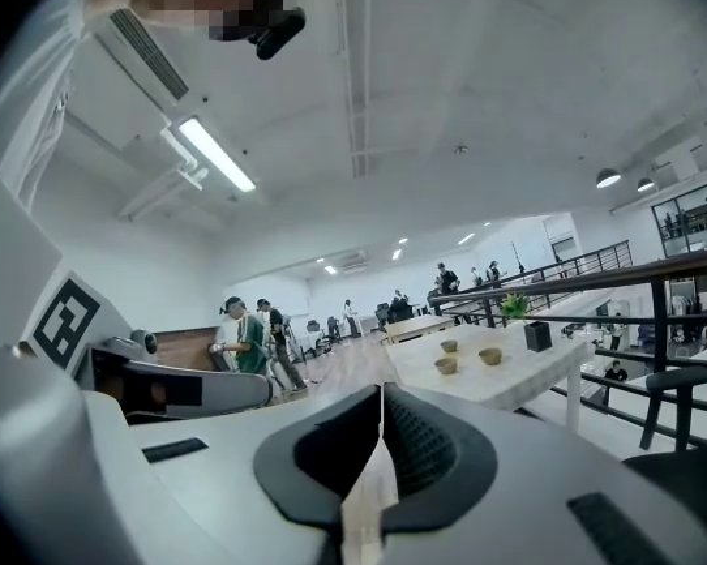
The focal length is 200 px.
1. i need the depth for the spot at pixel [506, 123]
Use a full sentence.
The spot at pixel [506, 123] lies at roughly 2.08m from the camera.
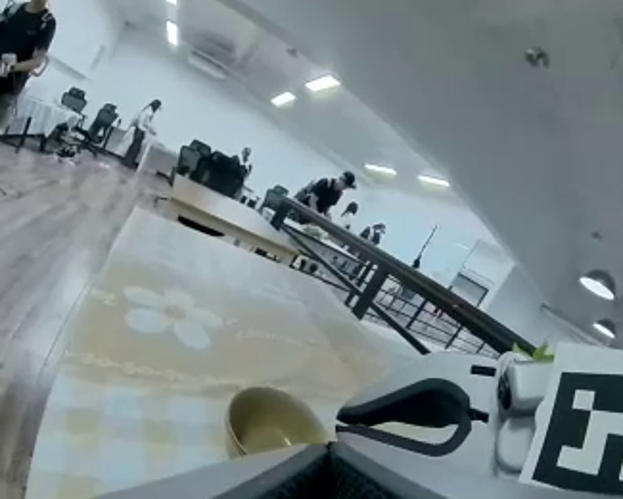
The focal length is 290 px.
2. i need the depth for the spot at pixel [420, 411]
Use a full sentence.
The spot at pixel [420, 411] lies at roughly 0.18m from the camera.
